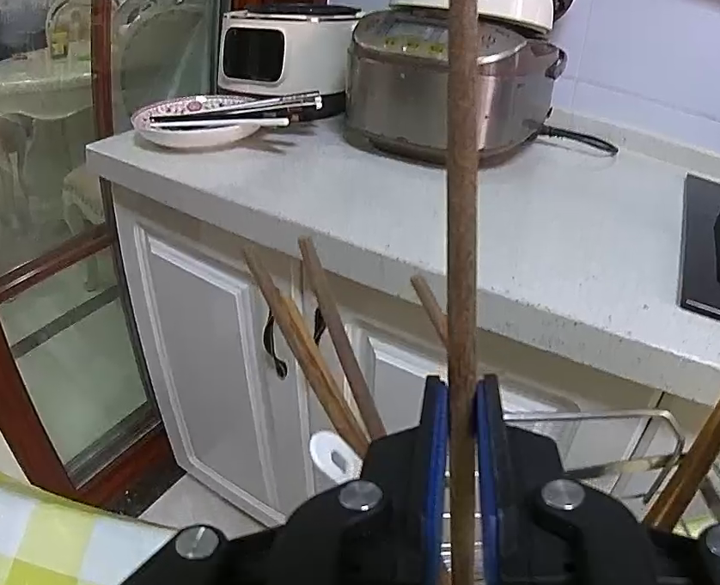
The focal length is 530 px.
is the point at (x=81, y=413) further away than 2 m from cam Nope
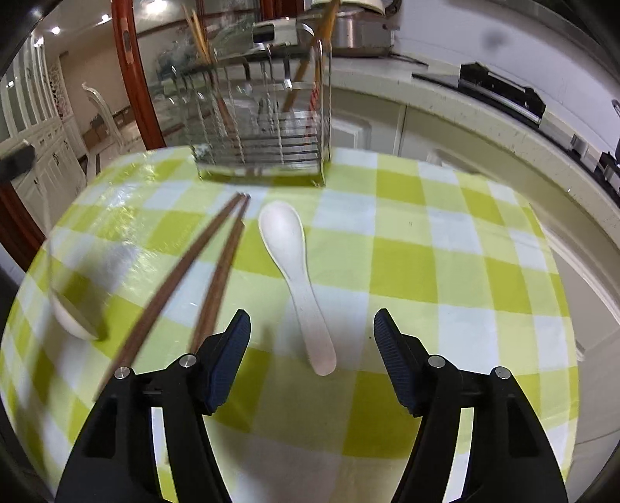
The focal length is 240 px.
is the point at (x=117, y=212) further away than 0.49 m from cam Nope
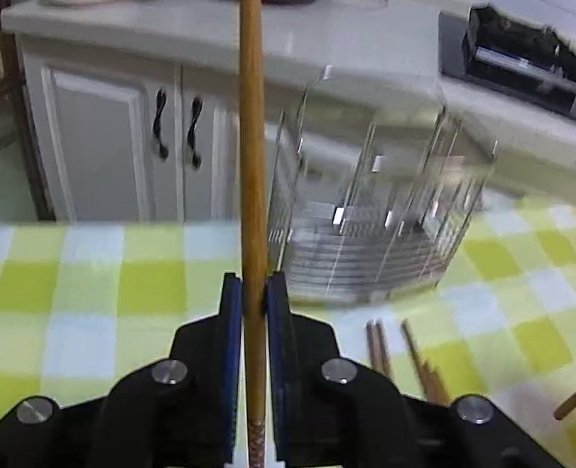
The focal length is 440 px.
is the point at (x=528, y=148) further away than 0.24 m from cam Yep
